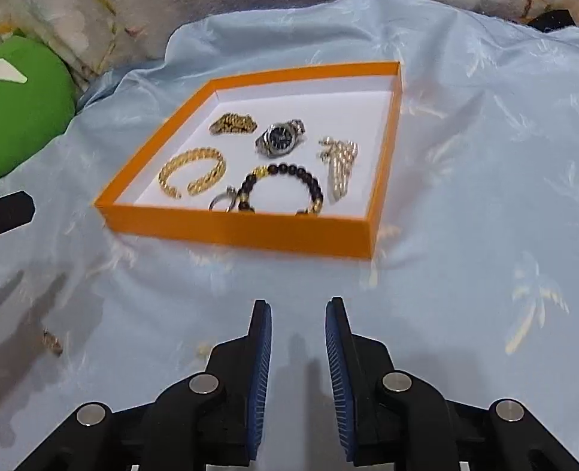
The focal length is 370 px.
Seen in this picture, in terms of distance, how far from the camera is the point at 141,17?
44.5 cm

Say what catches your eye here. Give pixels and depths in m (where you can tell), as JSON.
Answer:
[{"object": "orange tray", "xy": [235, 232], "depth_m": 0.218}, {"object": "watch", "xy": [280, 136], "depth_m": 0.285}, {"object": "gold bangle", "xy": [191, 172]}, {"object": "black bead bracelet", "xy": [284, 186]}, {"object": "pale gold bracelet", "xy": [338, 168]}]

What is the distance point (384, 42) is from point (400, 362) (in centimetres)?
32.4

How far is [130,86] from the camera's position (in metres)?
0.483

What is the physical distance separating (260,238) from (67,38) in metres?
0.552

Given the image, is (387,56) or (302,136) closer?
(302,136)

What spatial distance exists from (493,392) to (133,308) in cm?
20.1

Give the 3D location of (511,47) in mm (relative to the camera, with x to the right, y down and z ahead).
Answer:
(219, -184, 284)

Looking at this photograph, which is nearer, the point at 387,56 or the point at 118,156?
the point at 387,56

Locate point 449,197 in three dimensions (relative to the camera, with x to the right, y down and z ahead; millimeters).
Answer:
(98, -23, 213)

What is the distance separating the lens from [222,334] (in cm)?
18.7

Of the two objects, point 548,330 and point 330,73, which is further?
point 330,73

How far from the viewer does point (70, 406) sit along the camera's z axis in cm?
16.7

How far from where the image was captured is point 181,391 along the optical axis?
75mm

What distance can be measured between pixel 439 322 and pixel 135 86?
0.496 meters

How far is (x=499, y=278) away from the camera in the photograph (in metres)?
0.169

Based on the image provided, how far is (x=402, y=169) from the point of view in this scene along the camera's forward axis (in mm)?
242

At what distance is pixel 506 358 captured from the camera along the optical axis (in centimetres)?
14.0
